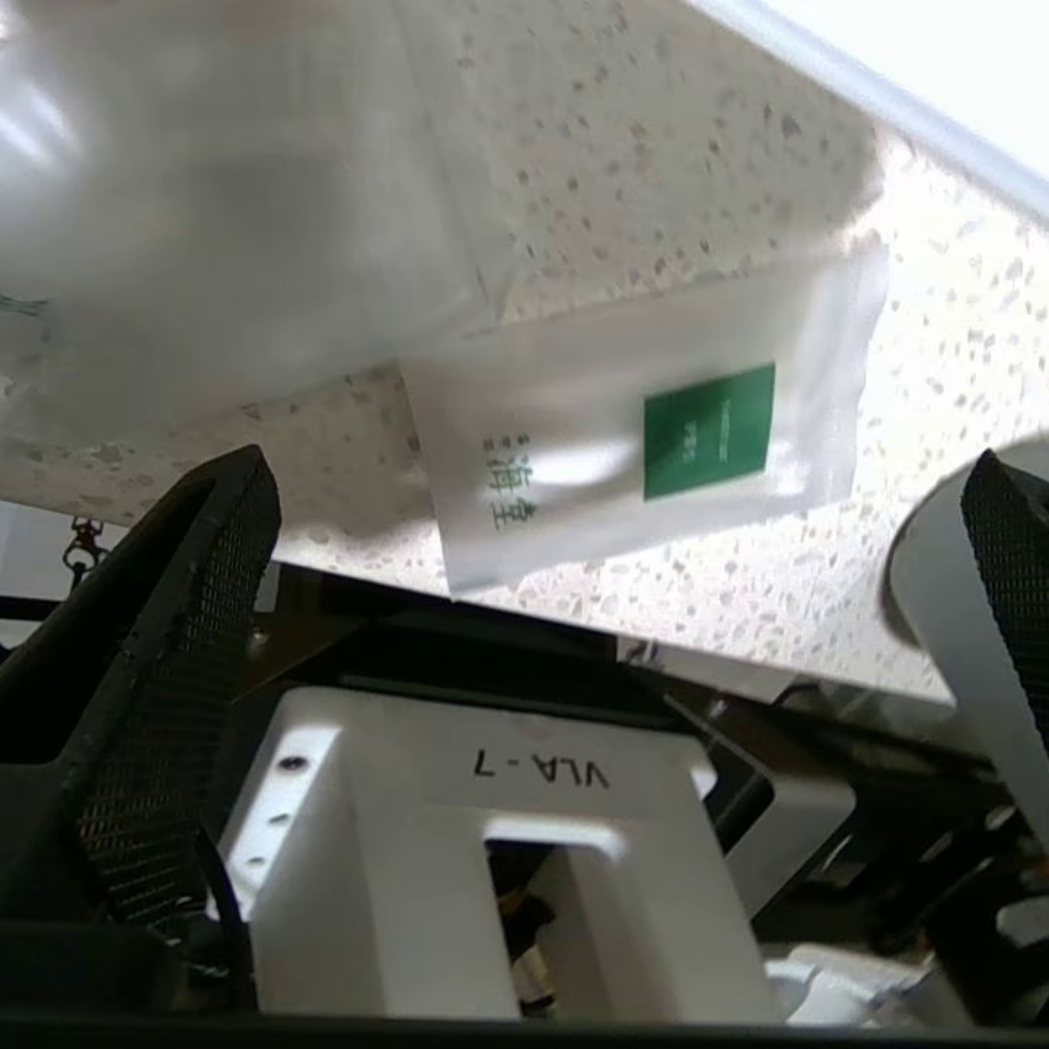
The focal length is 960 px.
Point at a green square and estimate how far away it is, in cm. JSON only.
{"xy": [710, 417], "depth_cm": 19.4}
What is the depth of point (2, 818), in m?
0.068
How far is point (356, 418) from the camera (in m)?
0.186
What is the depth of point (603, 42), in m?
0.151
